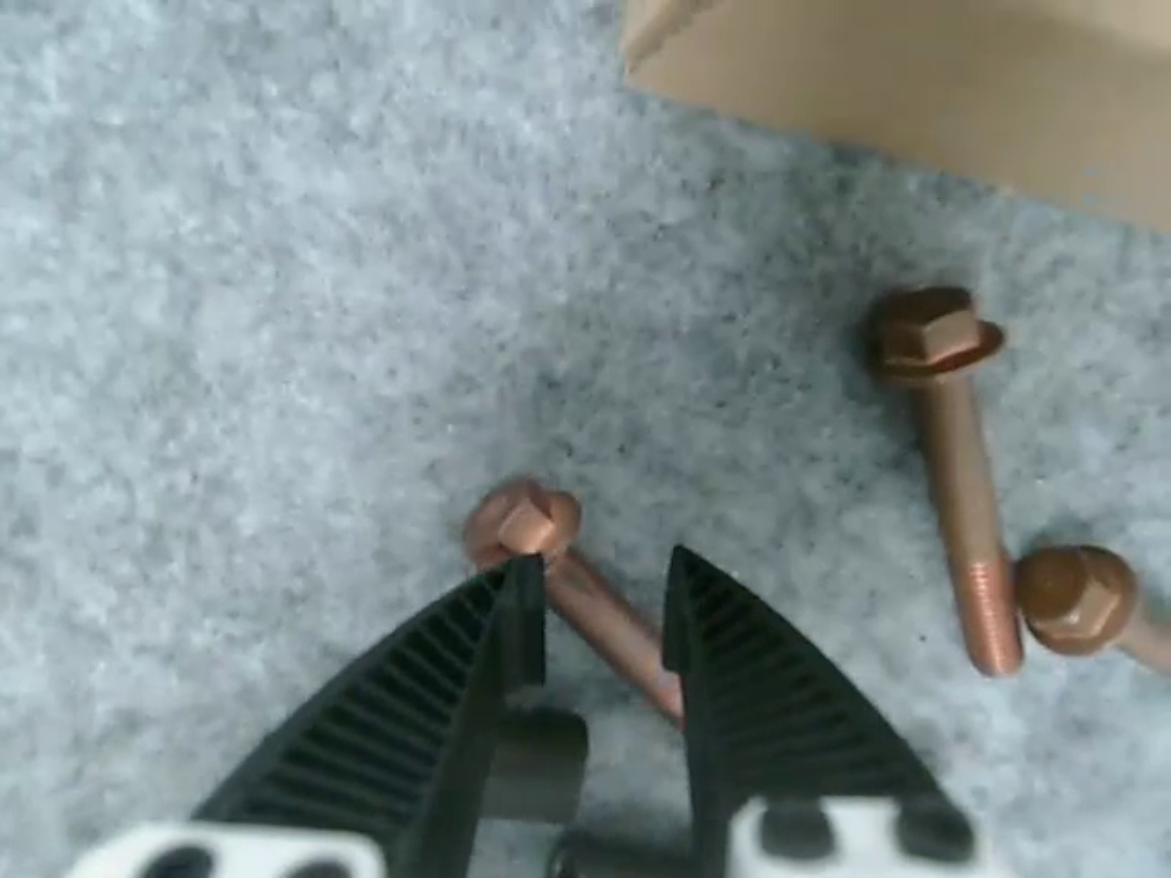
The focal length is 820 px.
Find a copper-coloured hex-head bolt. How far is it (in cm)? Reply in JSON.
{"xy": [1080, 595], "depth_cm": 14.3}
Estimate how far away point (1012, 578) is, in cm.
15.4
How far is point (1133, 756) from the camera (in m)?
0.175
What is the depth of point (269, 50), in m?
0.114
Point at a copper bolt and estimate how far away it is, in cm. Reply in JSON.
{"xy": [522, 520], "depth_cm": 12.8}
